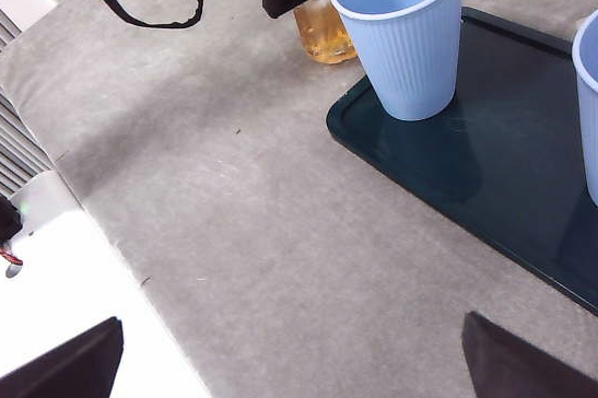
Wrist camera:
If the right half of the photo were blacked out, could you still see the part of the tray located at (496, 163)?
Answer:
no
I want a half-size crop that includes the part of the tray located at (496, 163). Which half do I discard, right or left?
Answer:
left
